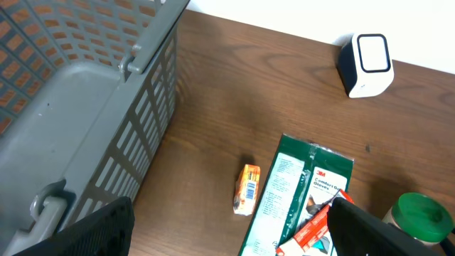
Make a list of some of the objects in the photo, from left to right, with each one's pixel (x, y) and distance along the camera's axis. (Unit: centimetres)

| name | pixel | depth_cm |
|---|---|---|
| gray plastic basket | [87, 87] | 42.7 |
| small orange packet | [246, 193] | 35.7 |
| green glove package | [302, 176] | 41.4 |
| red and white box | [316, 228] | 36.7 |
| white and black device | [365, 67] | 47.6 |

